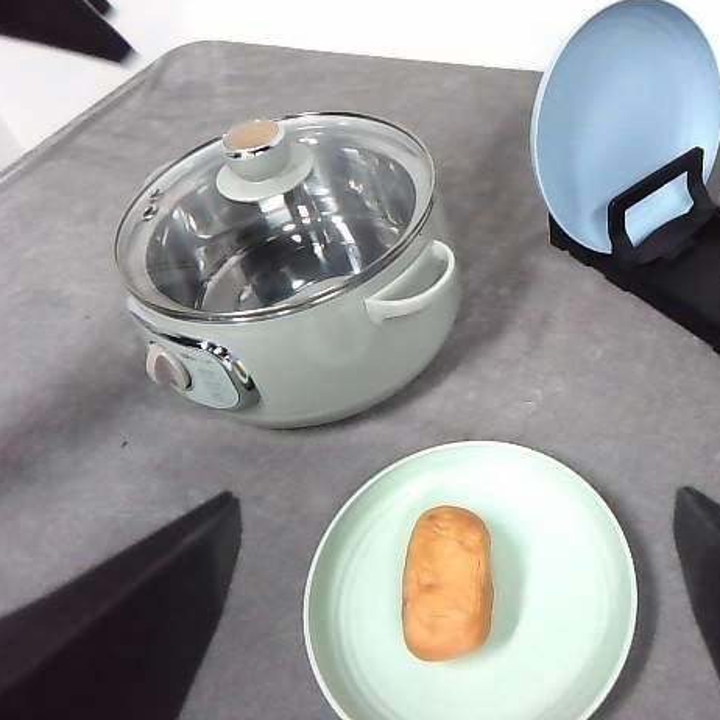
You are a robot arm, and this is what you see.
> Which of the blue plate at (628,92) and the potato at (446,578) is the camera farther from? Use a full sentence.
Between the blue plate at (628,92) and the potato at (446,578), the greater distance from the camera belongs to the blue plate.
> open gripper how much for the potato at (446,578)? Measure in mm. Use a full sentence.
Measured across, the potato at (446,578) comes to 51 millimetres.
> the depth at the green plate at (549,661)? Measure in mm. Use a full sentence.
The camera is separated from the green plate at (549,661) by 406 millimetres.
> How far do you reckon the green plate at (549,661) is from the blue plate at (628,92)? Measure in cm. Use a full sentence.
As the crow flies, the green plate at (549,661) to the blue plate at (628,92) is 44.3 centimetres.
